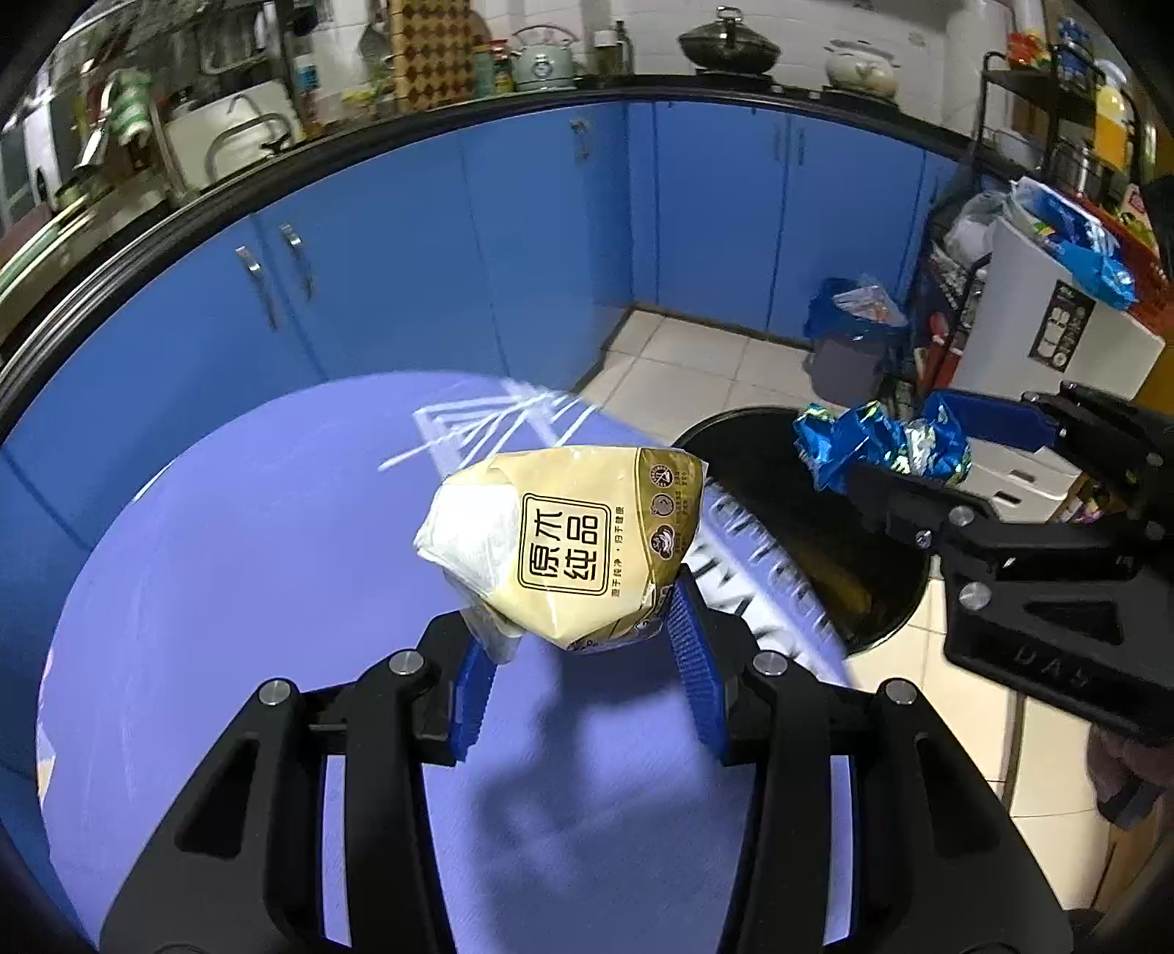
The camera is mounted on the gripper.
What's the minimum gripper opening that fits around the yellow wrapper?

Somewhere near 6.0 cm.

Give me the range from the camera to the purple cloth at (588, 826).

I'd say 12.6 cm.

